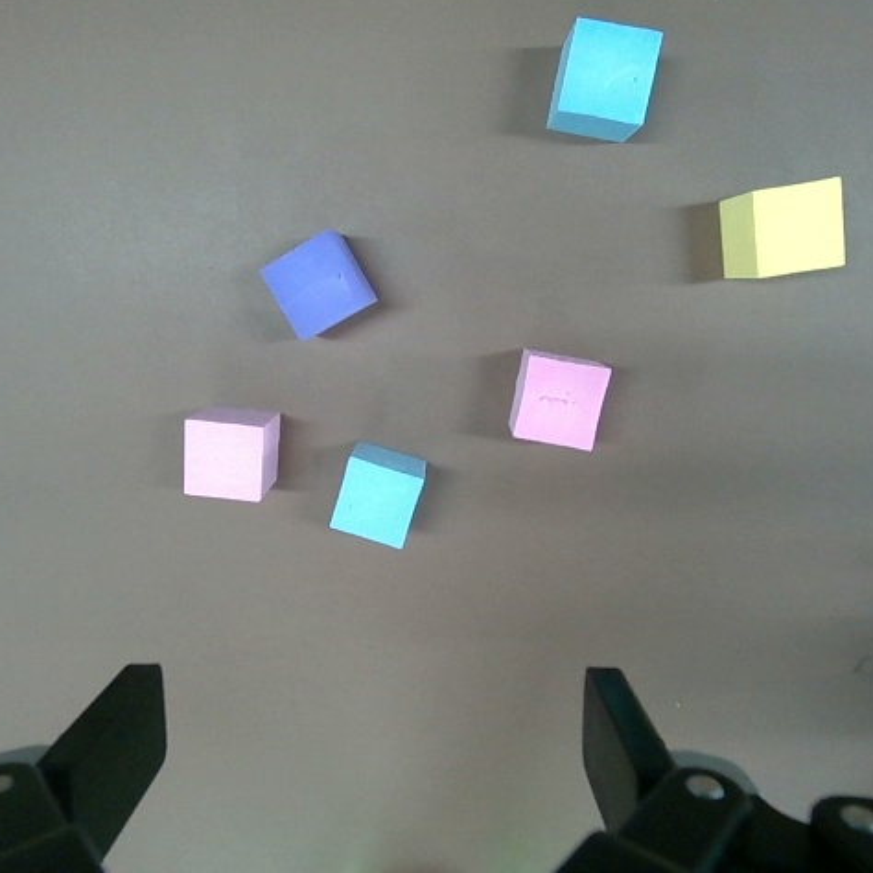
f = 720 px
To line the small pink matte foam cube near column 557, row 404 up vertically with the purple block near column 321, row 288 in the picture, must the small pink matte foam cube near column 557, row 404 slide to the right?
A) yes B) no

B

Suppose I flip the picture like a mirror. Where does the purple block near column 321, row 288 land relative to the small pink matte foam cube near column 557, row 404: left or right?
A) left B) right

B

